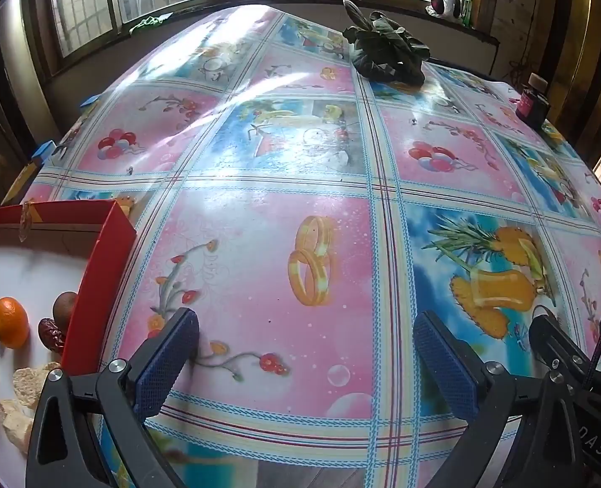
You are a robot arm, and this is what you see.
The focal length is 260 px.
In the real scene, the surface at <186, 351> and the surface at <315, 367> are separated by 5.5cm, point to point.
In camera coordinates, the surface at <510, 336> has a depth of 10.2cm.
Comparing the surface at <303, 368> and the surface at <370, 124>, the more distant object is the surface at <370, 124>.
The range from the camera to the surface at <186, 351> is 9.5cm.
